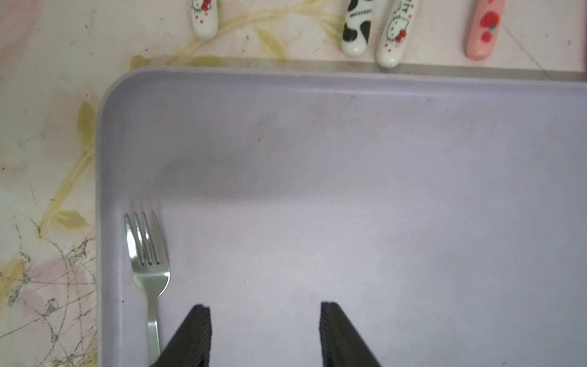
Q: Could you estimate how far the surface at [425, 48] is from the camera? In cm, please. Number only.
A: 18.4
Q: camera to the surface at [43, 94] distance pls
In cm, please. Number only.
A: 15.6
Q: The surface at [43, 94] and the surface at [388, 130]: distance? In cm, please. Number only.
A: 22.3
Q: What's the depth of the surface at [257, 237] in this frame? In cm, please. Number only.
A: 18.4
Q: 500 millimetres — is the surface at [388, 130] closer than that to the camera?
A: yes
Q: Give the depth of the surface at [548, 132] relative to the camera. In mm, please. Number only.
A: 200
